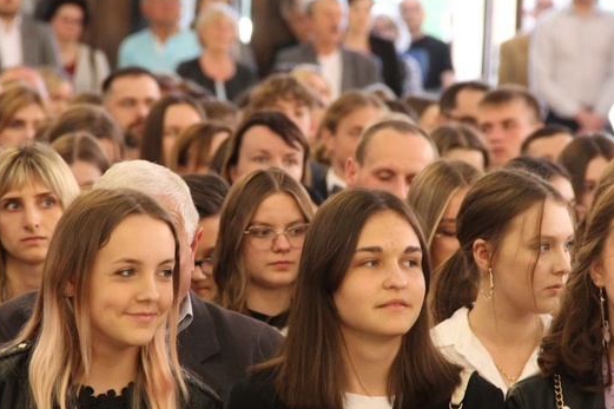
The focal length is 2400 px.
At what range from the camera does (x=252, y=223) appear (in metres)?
7.39

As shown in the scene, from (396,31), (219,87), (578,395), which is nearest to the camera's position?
(578,395)

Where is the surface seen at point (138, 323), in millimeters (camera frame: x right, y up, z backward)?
(-367, -259, -5214)

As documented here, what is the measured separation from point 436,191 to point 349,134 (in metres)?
3.64

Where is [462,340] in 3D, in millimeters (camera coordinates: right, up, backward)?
(411, -358, -6335)

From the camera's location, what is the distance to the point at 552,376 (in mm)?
5391

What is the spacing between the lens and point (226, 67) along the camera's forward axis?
17.0 metres

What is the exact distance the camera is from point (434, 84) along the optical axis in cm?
1995

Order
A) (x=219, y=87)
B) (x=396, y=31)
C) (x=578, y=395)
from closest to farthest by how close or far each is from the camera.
(x=578, y=395)
(x=219, y=87)
(x=396, y=31)

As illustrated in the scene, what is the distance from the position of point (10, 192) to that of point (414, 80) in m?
12.3

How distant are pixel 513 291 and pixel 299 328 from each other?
1.07 metres

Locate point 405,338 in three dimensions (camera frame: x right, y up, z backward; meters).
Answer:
(0.22, -0.30, -5.44)

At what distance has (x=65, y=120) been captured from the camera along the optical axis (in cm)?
1099

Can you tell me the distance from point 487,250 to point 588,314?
98cm

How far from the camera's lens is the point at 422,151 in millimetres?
9206

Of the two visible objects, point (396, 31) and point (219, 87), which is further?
point (396, 31)

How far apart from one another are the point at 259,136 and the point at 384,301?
4.28m

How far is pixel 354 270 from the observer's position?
5.39 metres

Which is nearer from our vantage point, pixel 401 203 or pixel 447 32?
pixel 401 203

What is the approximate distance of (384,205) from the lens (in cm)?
547

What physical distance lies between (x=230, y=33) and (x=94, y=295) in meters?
11.5

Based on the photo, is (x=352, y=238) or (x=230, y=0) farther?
(x=230, y=0)

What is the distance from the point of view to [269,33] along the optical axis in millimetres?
19673
